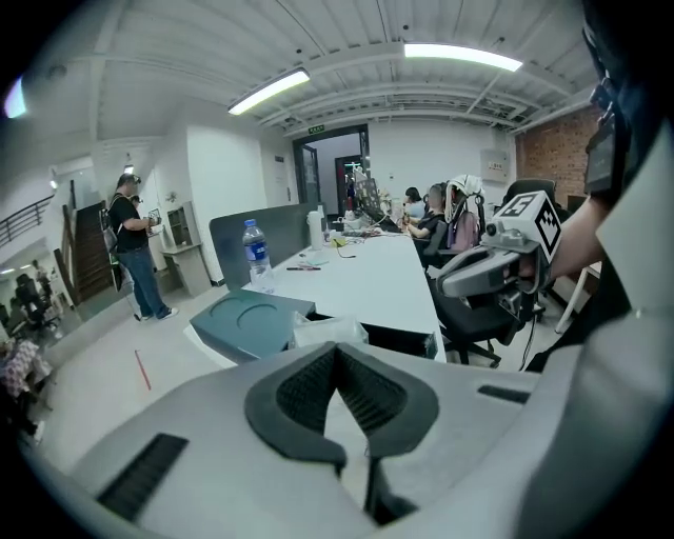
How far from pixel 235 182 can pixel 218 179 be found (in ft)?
1.030

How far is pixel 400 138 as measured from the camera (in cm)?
255.2

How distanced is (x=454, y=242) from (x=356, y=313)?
1400 millimetres

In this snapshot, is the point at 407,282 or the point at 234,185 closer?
the point at 407,282

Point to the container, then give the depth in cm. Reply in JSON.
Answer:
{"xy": [405, 339], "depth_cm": 25.7}

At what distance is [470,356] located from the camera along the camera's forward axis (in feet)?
2.766

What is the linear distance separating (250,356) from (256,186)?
3.169 m

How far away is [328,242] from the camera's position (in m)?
0.981

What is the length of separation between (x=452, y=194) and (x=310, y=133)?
3.375 metres

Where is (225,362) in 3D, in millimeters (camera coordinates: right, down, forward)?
(-221, 193, 254)

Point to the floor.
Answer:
(118, 363)

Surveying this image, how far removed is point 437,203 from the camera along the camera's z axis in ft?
4.155

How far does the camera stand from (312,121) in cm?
264.6

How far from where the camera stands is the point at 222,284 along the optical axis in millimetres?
2214

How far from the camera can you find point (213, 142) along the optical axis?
63.80 inches

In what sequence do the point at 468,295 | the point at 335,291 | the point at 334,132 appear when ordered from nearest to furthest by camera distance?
the point at 468,295
the point at 335,291
the point at 334,132

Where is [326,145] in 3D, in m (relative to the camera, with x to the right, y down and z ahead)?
(-0.206, -2.864, 3.201)

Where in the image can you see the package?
(330, 331)

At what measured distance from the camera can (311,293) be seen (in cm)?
47.3

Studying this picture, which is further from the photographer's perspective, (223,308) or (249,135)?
(249,135)
